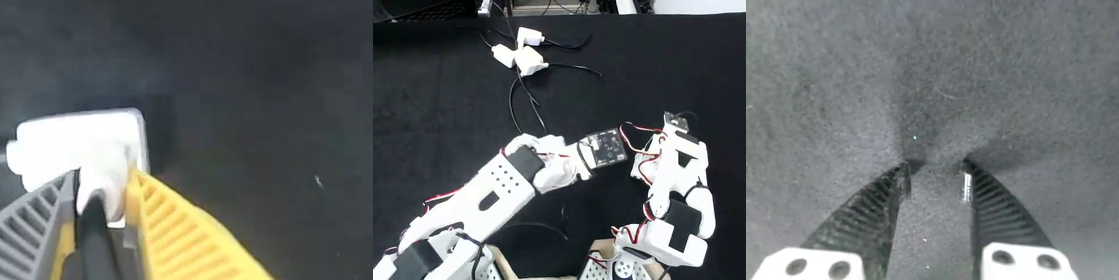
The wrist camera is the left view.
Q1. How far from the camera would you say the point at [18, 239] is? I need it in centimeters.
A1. ~10.0 centimeters

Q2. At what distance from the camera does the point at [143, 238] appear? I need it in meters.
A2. ~0.109 meters

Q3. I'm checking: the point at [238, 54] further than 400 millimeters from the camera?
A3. no

